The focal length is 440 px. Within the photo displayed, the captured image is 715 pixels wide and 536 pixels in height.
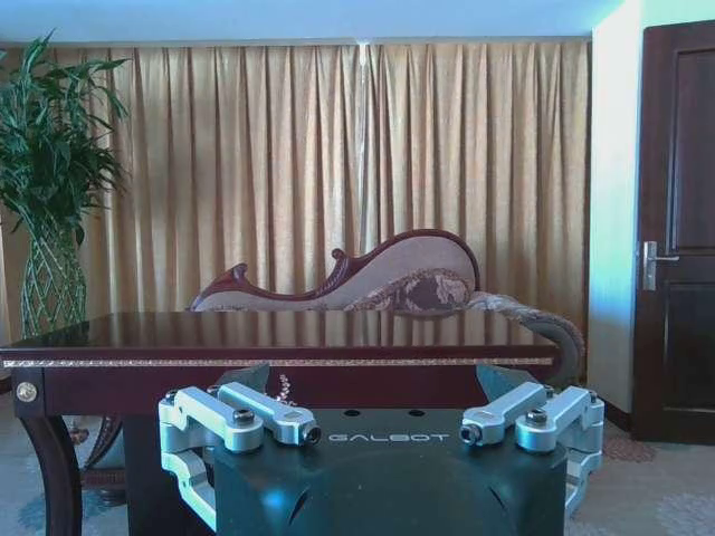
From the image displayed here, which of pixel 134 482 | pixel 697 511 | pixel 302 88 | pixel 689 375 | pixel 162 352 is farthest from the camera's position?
pixel 302 88

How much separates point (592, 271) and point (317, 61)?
225.0 cm

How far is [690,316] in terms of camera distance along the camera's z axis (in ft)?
6.876

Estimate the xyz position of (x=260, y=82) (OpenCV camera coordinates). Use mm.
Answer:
(-631, -1299, 2988)

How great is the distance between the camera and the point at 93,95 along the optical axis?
9.755 ft

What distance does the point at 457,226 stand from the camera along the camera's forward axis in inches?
121.02

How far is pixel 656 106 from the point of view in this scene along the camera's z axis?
2076mm

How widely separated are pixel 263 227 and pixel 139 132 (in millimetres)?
1080

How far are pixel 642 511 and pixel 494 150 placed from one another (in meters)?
2.253

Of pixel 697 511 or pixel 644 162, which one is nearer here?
pixel 697 511

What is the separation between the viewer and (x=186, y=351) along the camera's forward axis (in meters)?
0.925

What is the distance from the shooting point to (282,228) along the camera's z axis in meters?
3.044

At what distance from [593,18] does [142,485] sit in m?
3.127

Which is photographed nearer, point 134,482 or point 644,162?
point 134,482

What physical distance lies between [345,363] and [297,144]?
2.386 m

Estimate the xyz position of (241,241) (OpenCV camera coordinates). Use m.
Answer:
(-0.777, -0.205, 3.067)

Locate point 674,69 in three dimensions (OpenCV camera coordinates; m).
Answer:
(1.513, -0.949, 2.042)

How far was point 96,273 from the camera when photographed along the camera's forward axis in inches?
120.75

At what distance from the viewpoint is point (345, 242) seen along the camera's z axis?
9.967 feet

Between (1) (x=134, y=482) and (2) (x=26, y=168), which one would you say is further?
(2) (x=26, y=168)

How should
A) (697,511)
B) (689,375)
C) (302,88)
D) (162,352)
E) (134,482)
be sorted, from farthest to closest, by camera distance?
(302,88) > (689,375) > (697,511) > (134,482) > (162,352)

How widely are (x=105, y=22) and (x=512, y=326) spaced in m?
2.769

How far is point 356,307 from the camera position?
2.268 metres
